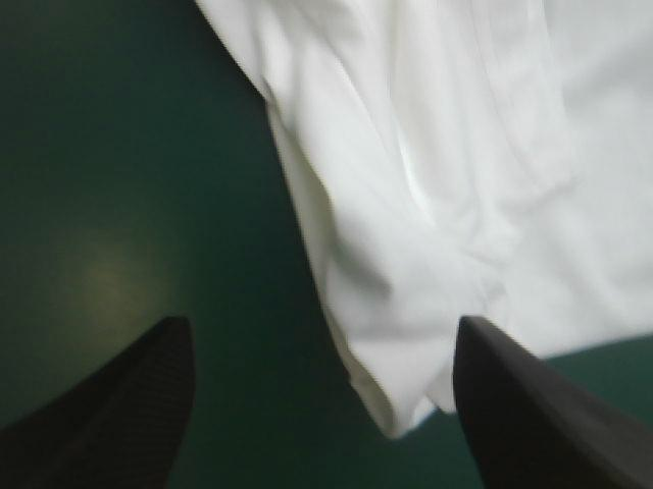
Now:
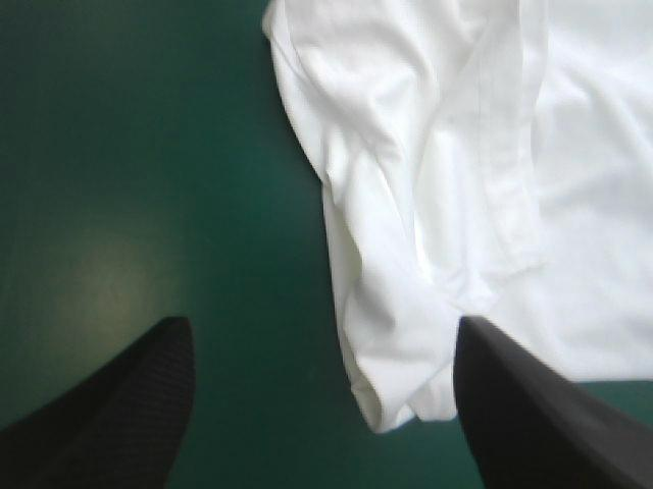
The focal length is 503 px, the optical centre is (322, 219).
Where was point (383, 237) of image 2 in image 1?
[359, 168]
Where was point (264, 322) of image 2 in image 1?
[222, 303]
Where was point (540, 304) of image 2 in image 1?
[577, 235]
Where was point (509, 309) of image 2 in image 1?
[538, 246]
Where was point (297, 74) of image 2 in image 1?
out of view
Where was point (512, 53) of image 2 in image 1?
out of view
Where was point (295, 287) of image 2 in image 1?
[257, 254]
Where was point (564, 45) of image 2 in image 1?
out of view
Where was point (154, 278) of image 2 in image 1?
[70, 264]
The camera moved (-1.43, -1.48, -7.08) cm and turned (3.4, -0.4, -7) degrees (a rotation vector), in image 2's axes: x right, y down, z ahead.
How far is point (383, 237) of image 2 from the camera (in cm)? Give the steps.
Same point in image 1: (359, 168)
Lens distortion: small
Without the rotation = (359, 168) rotated by (-3.4, 0.4, 7) degrees = (366, 203)
Shift in y = 203 − 237 = -34 px
Pixels from centre = 203 − 219 = -16 px
Depth = (focal length × move down − pixels from centre × move ahead) / shift = (503 × (-1.48) − (-16) × (-7.08)) / (-34) = (-744.44 − 113.28) / (-34) = -857.72 / (-34) = 25.2 cm
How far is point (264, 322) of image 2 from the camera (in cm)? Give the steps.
Same point in image 1: (222, 303)
Lens distortion: small
Without the rotation = (222, 303) rotated by (-3.4, 0.4, 7) degrees = (213, 321)
Shift in x = 213 − 264 = -51 px
Pixels from centre = 213 − 322 = -109 px
Depth = (focal length × move right − pixels from centre × move ahead) / shift = (503 × (-1.43) − (-109) × (-7.08)) / (-51) = (-719.29 − 771.72) / (-51) = -1491.01 / (-51) = 29.2 cm
